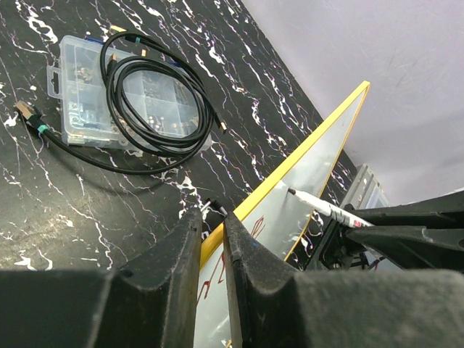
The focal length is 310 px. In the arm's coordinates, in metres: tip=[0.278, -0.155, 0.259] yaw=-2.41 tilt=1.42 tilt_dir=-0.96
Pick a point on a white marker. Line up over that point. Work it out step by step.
White marker: pixel (333, 212)
Going straight down, the gripper lands at: (70, 286)
Gap right in the image ≈ 0.134 m
Gap up in the image ≈ 0.040 m
Image right, in the arm's axes = (cos(yaw), sin(yaw)) = (cos(-2.41), sin(-2.41)) = (-0.744, -0.668)
Image up, in the arm's axes = (-sin(yaw), cos(yaw)) = (0.668, -0.744)
Move = gap right × image right + gap up × image up = 0.134 × (-0.744, -0.668) + 0.040 × (0.668, -0.744) = (-0.073, -0.119) m
Goal = tip + move = (0.278, -0.155) + (-0.073, -0.119) = (0.205, -0.274) m
Length of the move = √((-0.073)² + (-0.119)²) = 0.140 m
Lined up before the move (within 0.02 m)? 0.140 ≥ 0.02, so no
